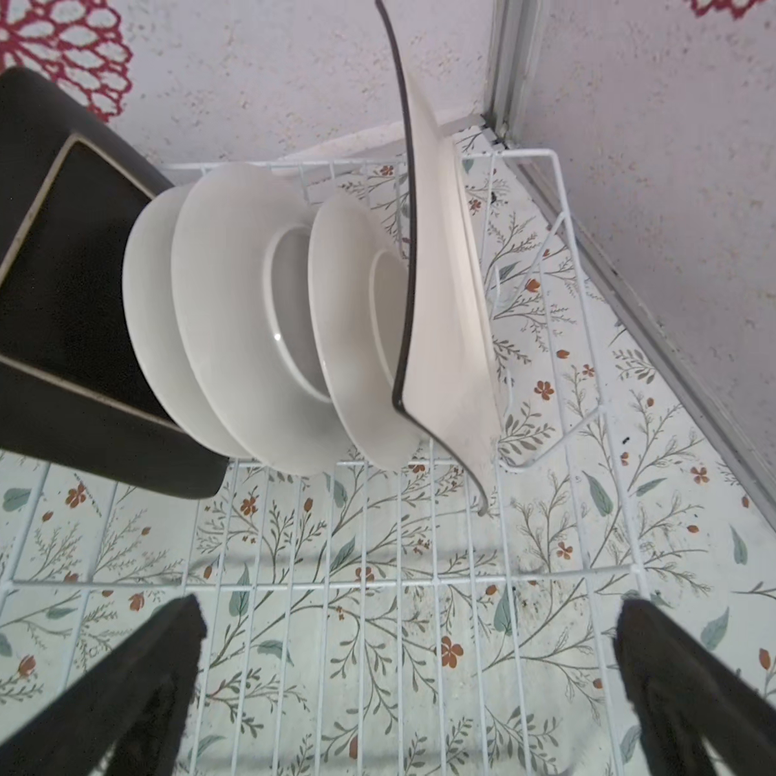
Query: Quick check: if the gripper pushes 6 cm straight ahead, do the fingertips go beyond the square white plate at (x=448, y=302)? Return JSON.
Result: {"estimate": false}
Query: If I jog the gripper right, will it be heading away from the square white plate at (x=448, y=302)? Return JSON.
Result: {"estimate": false}
